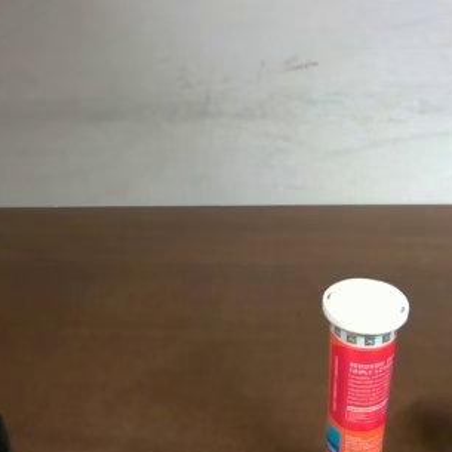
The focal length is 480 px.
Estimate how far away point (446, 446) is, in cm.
29.3
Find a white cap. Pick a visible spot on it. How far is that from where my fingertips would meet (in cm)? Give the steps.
Where the fingertips would meet: at (244, 438), depth ≈ 9.5 cm
White cap: at (363, 304), depth ≈ 18.8 cm
Ahead = object depth - fingertip depth = 18.8 - 9.5 = 9.3 cm
Right of the fingertips ≈ 4.5 cm
Down from the fingertips ≈ -1.9 cm
Total distance = sqrt(ahead^2 + right^2 + down^2) = sqrt(9.3^2 + 4.5^2 + (-1.9)^2) = 10.5 cm
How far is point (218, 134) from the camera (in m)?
0.596
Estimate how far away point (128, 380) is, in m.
0.364
